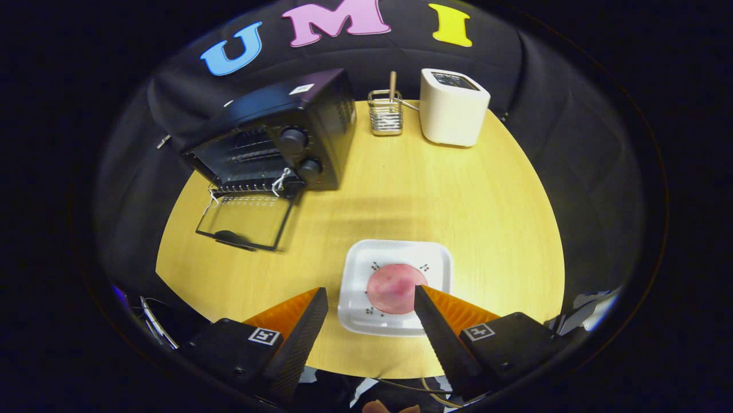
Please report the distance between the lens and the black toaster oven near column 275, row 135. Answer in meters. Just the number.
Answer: 0.211
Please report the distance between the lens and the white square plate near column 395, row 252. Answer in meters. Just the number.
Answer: 0.274
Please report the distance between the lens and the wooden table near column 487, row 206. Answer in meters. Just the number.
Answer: 0.291
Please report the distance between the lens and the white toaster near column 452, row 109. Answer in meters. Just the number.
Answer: 0.281
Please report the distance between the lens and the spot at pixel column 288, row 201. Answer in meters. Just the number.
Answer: 0.350
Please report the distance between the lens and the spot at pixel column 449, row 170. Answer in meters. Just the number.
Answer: 0.340
